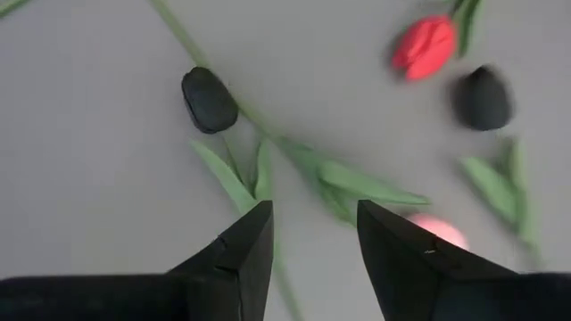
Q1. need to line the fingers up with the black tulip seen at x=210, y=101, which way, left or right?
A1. left

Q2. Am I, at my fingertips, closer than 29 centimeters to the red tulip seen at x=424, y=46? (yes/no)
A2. yes

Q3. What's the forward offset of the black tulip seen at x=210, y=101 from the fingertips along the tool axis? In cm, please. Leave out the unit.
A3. 10

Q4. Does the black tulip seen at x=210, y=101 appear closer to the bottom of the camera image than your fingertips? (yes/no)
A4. no

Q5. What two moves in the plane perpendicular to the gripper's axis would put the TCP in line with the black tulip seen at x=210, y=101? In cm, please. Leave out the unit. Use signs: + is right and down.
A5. [-6, -3]

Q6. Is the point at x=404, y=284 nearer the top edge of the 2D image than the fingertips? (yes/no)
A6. no

